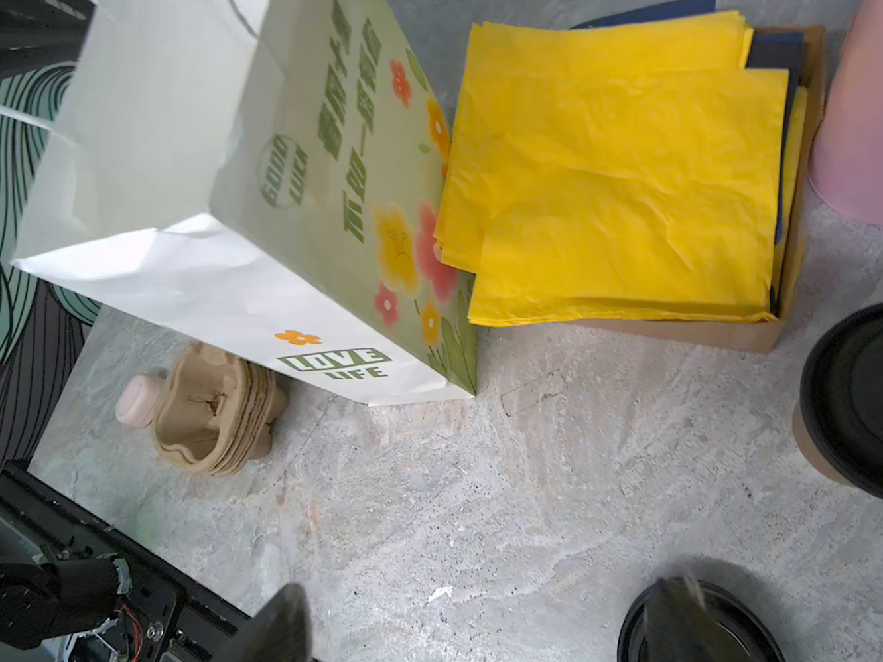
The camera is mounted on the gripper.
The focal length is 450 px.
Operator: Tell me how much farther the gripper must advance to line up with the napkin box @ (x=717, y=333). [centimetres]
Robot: 21.0 cm.
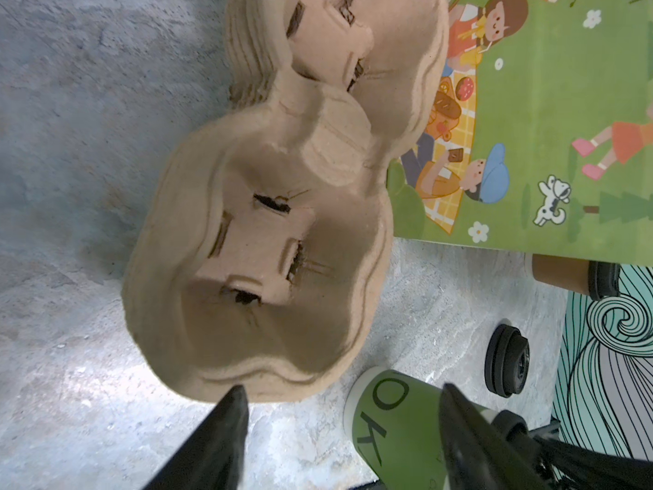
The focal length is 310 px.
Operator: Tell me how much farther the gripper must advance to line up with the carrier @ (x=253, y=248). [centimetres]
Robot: 7.4 cm.
